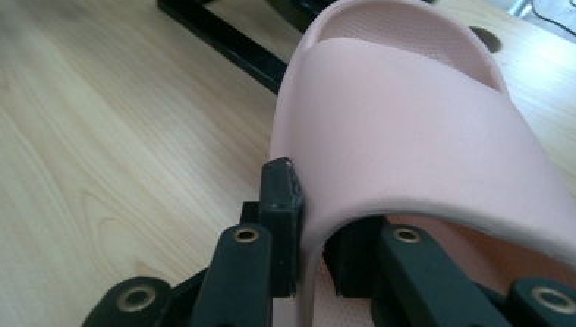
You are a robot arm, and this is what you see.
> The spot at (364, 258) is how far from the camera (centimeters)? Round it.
8 cm
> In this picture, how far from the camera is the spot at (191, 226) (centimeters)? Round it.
22 cm
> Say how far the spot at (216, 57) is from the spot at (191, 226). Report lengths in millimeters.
178 mm
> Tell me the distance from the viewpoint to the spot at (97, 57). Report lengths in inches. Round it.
12 in
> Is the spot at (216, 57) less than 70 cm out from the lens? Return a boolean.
true
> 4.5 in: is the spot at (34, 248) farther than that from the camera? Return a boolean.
true
